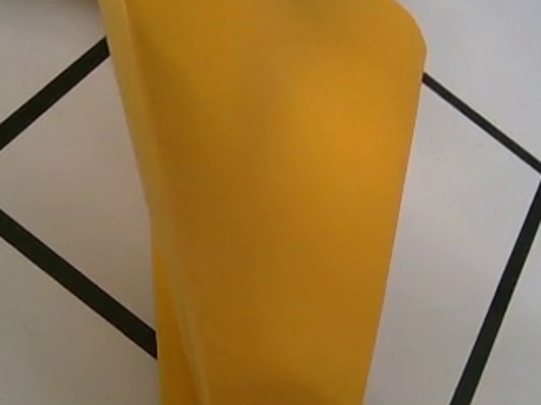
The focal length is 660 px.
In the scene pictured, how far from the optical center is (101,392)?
0.336 ft

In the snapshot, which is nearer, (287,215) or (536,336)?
(287,215)

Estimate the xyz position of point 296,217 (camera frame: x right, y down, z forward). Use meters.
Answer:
(0.004, 0.003, 0.116)

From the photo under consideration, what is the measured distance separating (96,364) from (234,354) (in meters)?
0.023

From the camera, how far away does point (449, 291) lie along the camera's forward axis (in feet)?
0.464

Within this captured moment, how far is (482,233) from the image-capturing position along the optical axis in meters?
0.153

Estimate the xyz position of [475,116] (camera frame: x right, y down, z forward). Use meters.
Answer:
(0.051, -0.022, 0.172)

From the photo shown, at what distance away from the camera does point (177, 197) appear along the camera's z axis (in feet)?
0.333

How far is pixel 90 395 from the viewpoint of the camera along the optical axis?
10.1cm

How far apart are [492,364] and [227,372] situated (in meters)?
0.064

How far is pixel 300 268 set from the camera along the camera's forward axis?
0.114 m

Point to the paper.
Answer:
(278, 152)

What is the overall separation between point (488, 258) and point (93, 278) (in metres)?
0.088

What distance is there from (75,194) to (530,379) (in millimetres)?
99

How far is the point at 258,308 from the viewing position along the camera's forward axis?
0.350 feet

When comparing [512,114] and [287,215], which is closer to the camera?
[287,215]

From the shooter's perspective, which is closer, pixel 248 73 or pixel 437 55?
pixel 248 73

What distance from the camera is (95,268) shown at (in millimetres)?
112
